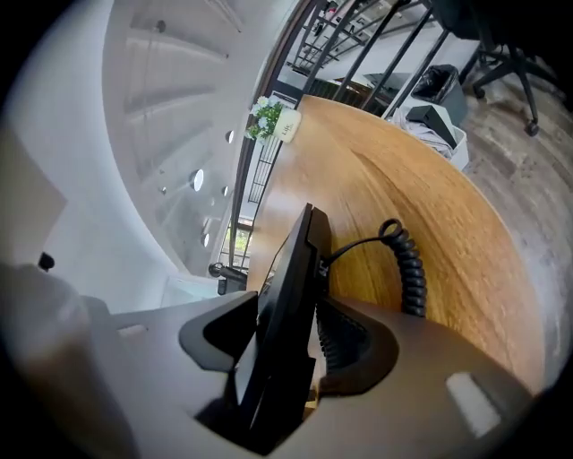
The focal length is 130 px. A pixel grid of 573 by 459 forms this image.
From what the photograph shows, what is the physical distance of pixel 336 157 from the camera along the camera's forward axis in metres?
0.174

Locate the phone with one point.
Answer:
(289,268)

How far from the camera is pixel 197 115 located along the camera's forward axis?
122.22 inches

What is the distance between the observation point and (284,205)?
0.368 metres

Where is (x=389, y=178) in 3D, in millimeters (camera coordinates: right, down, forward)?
(84, -41, 94)

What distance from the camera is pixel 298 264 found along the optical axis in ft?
0.369

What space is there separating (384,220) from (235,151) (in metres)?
6.567

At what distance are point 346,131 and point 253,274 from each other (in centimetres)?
63.4

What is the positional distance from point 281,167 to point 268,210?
196 mm

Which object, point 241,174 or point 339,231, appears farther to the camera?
point 241,174

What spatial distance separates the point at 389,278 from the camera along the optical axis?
81 mm

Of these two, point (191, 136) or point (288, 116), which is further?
point (191, 136)

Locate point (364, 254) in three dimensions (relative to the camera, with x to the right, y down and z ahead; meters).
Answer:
(0.065, 0.022, 0.106)

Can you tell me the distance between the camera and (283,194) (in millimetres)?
403

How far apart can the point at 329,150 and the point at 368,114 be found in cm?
8.3

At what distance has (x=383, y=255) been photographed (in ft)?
0.296

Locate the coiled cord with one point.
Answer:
(407,268)

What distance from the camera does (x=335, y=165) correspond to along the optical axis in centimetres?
17.3

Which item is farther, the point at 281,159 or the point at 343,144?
the point at 281,159
